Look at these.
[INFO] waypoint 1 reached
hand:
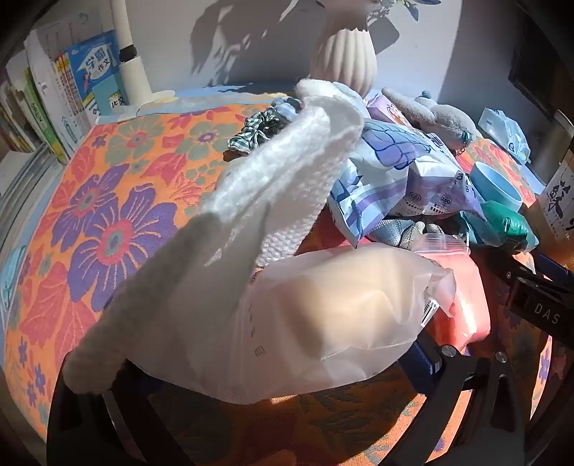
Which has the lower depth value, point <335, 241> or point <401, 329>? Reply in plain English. Between point <335, 241> and point <401, 329>, the one more in the foreground is point <401, 329>.
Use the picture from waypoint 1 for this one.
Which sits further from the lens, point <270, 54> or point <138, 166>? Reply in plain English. Between point <138, 166> and point <270, 54>, the one lying at greater depth is point <270, 54>.
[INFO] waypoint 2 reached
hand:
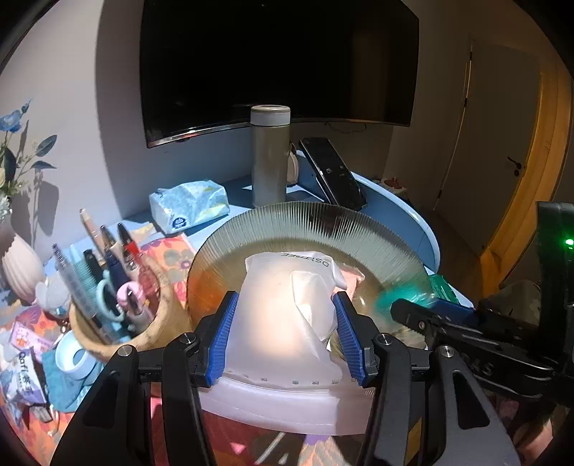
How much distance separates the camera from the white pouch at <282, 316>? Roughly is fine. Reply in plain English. Seen from the camera, the white pouch at <282, 316> lies at a depth of 97mm.
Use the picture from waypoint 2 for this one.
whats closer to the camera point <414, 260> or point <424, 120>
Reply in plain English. Between point <414, 260> and point <424, 120>, the one closer to the camera is point <414, 260>.
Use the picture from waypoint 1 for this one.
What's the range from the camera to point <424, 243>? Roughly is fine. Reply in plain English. The camera sees point <424, 243> at a depth of 115mm.
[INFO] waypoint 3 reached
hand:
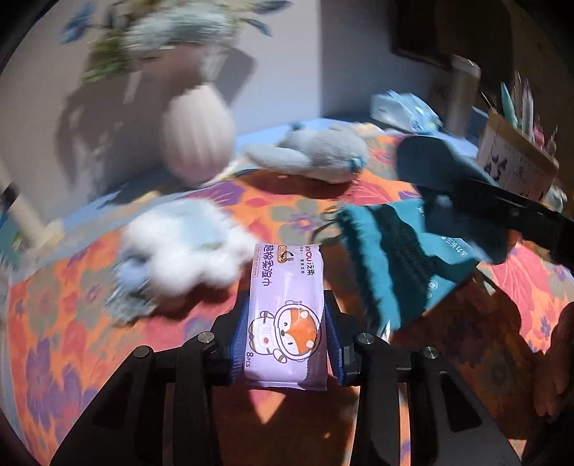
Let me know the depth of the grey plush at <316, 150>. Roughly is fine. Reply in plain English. Along the camera's viewing axis, the grey plush at <316, 150> is 187mm out.
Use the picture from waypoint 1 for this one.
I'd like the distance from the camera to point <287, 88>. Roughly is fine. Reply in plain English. By my estimate, point <287, 88> is 305mm from the camera.
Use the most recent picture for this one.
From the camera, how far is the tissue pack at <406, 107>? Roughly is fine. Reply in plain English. The camera sees the tissue pack at <406, 107> at a depth of 293mm.
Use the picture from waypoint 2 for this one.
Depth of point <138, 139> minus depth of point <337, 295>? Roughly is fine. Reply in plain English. Along the optical axis, point <138, 139> is offset behind point <337, 295> by 224mm.
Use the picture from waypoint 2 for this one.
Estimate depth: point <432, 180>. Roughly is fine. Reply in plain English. Relative to the camera, point <432, 180> sits at a depth of 1842mm.
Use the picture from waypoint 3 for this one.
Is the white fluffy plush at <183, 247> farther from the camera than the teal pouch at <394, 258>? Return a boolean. false
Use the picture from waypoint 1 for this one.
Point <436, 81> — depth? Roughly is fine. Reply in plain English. The picture puts point <436, 81> at a depth of 283mm.
